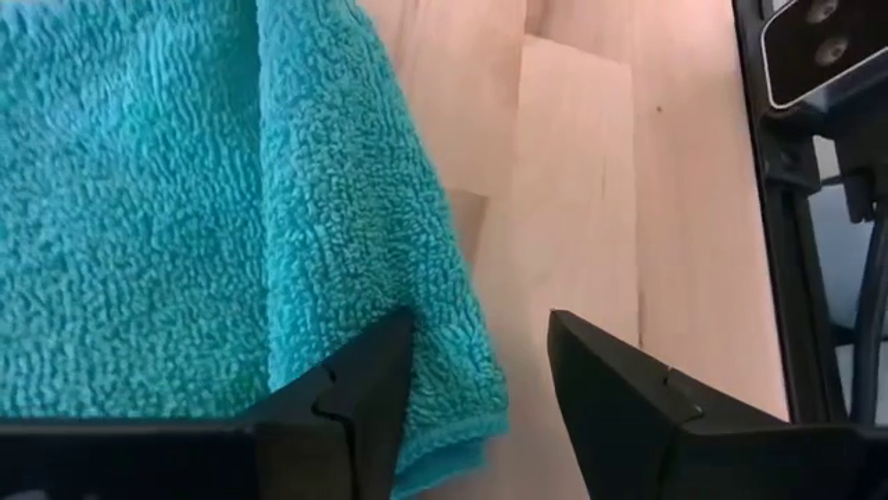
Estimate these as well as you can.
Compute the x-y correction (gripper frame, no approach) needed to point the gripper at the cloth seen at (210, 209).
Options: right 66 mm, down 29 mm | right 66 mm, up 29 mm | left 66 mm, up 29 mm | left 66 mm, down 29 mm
left 66 mm, up 29 mm
